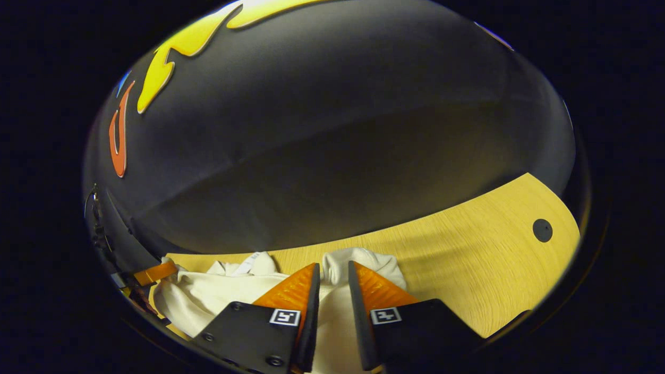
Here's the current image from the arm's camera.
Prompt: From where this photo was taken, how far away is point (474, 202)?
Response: 8.5 in

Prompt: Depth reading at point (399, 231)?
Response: 9.1 in

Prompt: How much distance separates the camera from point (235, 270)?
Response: 9.7 in

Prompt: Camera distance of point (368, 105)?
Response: 5.5 in

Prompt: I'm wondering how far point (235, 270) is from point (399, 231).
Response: 11.8 in

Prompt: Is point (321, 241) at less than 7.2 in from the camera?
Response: No

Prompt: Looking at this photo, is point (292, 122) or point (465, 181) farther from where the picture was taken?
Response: Point (465, 181)

